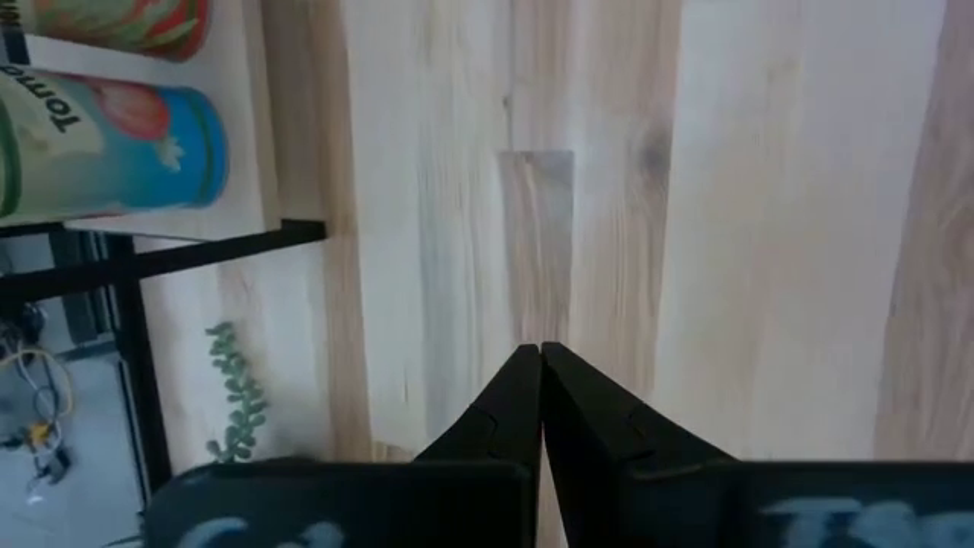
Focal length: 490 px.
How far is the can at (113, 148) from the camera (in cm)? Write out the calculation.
Actual span ≈ 6.0 cm
Opposite edges: (113, 81), (113, 213)
Span in the image = 213 - 81 = 132 px
Depth = focal length * actual span / span in the image = 490 * 6.0 / 132 = 22.3 cm
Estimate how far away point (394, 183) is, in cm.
27.7
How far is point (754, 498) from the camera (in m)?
0.04
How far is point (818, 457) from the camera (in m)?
0.22
